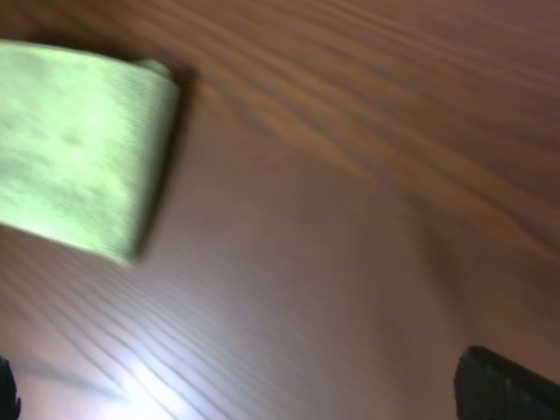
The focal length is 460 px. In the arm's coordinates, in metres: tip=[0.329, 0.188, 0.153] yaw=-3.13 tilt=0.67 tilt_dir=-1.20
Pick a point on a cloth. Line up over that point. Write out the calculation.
Cloth: at (55, 115)
Going straight down, the gripper lands at: (304, 340)
Error right in the image ≈ -0.140 m
Error up in the image ≈ 0.130 m
Image right, in the arm's axes = (cos(yaw), sin(yaw)) = (cos(-3.13), sin(-3.13)) = (-1.000, -0.012)
Image up, in the arm's axes = (-sin(yaw), cos(yaw)) = (0.012, -1.000)
Move = error right × image right + error up × image up = -0.140 × (-1.000, -0.012) + 0.130 × (0.012, -1.000) = (0.142, -0.128) m
Goal = tip + move = (0.329, 0.188) + (0.142, -0.128) = (0.471, 0.060) m
Length of the move = √(0.142² + (-0.128)²) = 0.191 m
Lined up before the move (within 0.02 m)? 0.191 ≥ 0.02, so no
